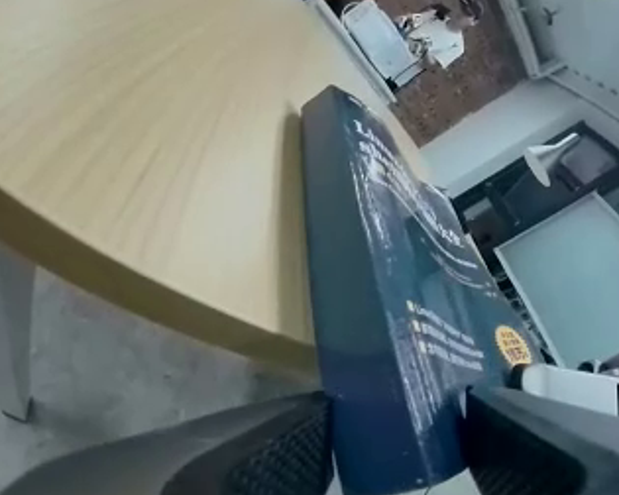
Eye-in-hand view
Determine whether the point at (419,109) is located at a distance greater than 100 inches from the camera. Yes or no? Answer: Yes.
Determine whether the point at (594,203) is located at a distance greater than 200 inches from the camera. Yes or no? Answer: No.
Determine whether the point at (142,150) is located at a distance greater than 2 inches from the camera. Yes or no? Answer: Yes.
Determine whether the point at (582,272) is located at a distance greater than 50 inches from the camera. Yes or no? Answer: Yes.
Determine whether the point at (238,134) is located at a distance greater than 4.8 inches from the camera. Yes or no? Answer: Yes.
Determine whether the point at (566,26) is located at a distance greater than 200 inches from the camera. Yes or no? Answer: No.
